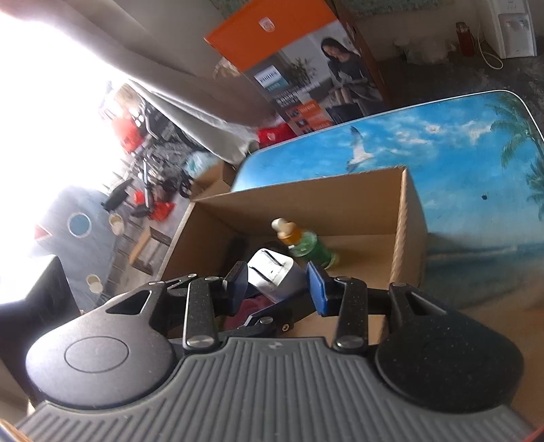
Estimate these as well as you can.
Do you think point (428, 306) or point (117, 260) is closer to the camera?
point (428, 306)
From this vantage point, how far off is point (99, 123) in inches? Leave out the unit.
74
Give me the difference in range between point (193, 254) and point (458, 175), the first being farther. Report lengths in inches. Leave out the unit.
5
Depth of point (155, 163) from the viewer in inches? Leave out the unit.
69
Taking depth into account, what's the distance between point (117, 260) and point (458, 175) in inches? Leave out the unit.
102
